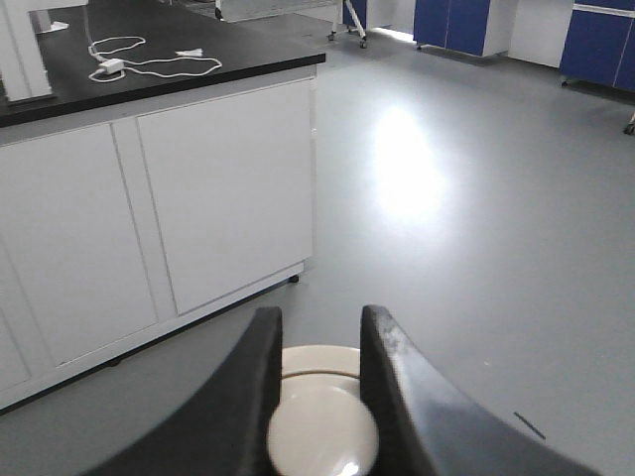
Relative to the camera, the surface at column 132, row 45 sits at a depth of 1472 mm.
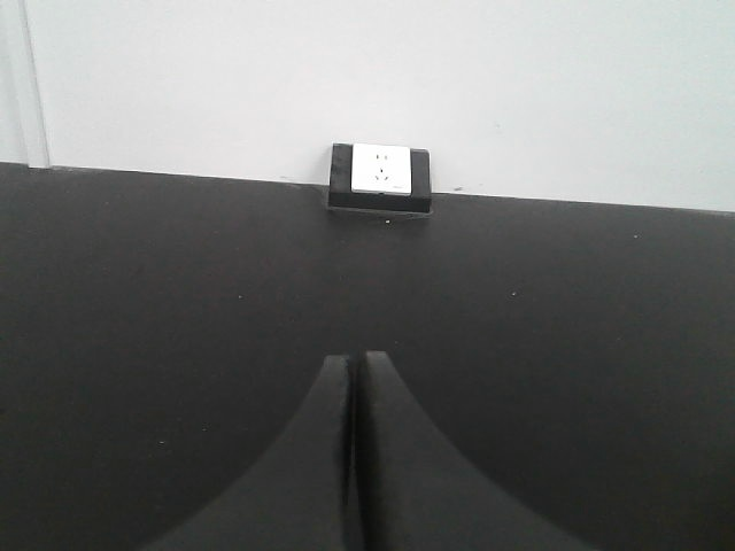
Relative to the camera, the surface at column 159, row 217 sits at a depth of 731 mm.
